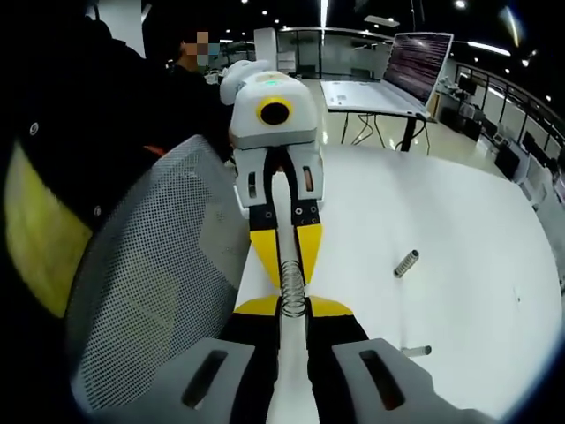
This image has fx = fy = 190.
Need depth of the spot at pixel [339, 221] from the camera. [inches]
12.1in
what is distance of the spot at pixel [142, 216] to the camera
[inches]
6.4in
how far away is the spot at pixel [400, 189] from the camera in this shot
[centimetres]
35.4cm
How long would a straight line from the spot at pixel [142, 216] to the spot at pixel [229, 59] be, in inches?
230.3in
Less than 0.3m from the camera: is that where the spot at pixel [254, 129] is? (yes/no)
yes
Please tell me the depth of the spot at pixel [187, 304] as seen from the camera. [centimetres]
18.9cm
